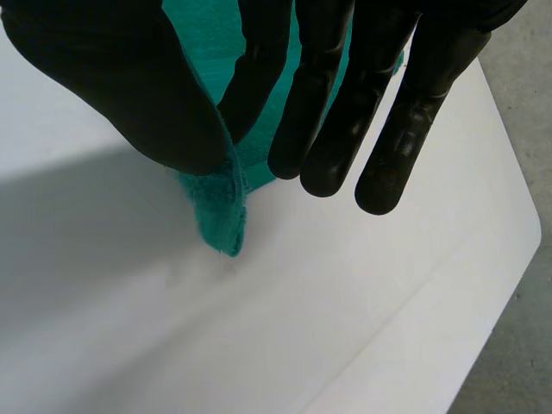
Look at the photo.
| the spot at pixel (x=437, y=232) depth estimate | 412 millimeters |
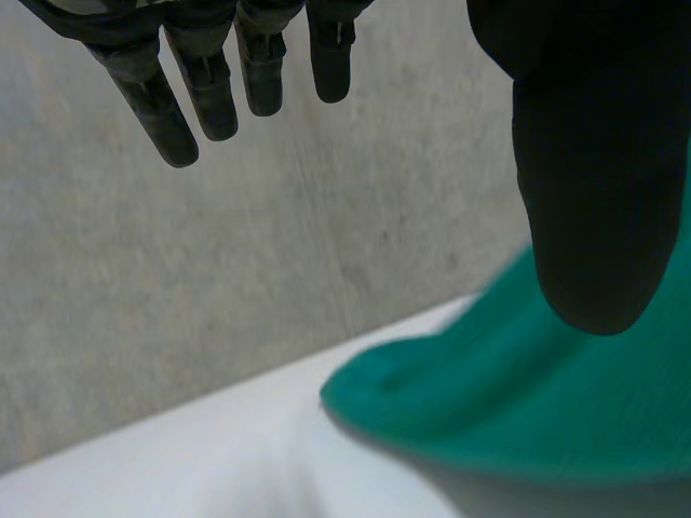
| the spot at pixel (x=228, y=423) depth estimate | 544 millimeters |
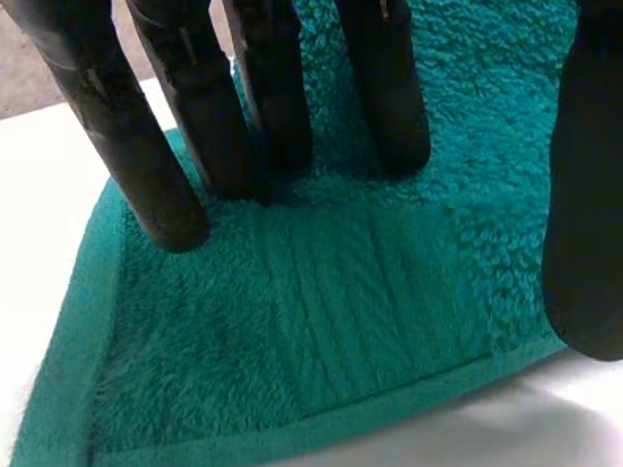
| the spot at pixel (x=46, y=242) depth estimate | 396 millimeters |
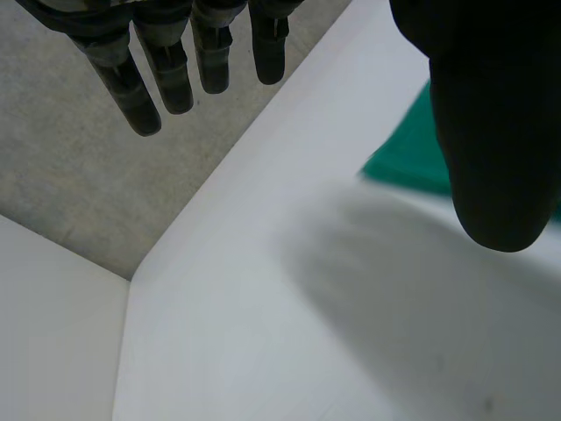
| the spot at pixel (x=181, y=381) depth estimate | 329 millimeters |
